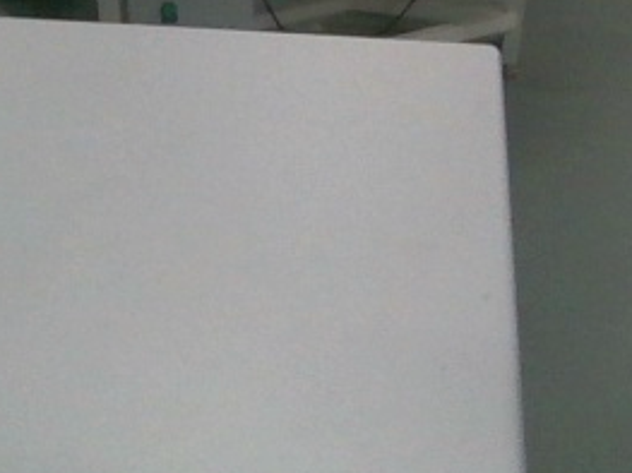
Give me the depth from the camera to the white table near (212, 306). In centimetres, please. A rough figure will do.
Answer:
53 centimetres
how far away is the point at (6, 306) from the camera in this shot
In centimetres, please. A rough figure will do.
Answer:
53 centimetres
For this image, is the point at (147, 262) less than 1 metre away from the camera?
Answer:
yes
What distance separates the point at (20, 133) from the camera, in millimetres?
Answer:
697 millimetres
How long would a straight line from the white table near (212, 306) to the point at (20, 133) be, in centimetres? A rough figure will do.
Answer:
26 centimetres
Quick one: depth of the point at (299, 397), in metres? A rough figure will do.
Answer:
0.47 metres
